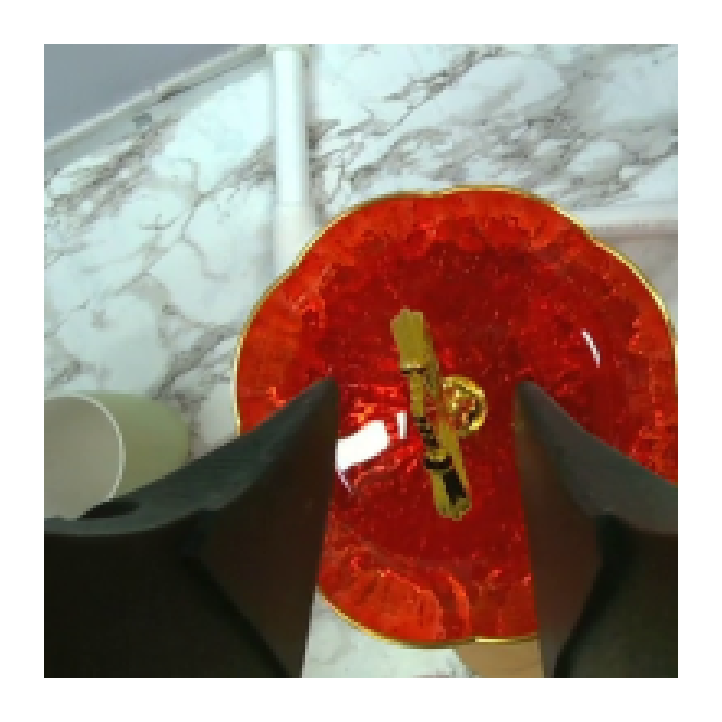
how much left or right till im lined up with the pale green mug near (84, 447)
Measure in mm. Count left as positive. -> +248
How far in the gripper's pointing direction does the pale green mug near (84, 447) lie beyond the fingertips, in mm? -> 116
